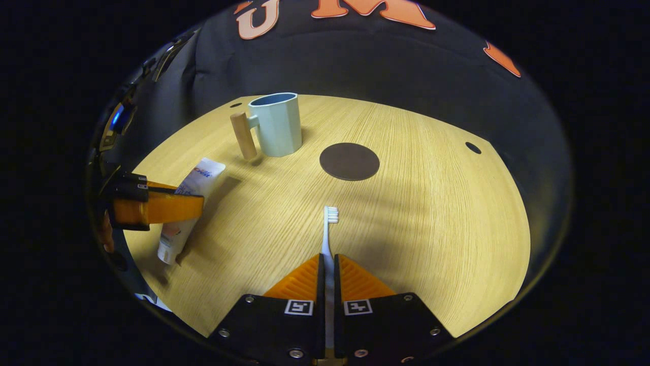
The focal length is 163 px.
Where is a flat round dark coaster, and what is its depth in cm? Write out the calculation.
Pixel: (350, 161)
Edge pixels: (319, 161), (379, 161)
Apparent size = 379 - 319 = 60 px
True size ≈ 9.1 cm
Depth = focal length * true size / apparent size = 163 * 9.1 / 60 = 24.7 cm
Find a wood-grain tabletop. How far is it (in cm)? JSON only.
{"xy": [431, 213], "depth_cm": 17.0}
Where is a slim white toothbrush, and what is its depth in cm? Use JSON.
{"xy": [326, 244], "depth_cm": 14.9}
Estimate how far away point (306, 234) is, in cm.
15.8
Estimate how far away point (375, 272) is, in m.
0.129
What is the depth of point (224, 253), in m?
0.138
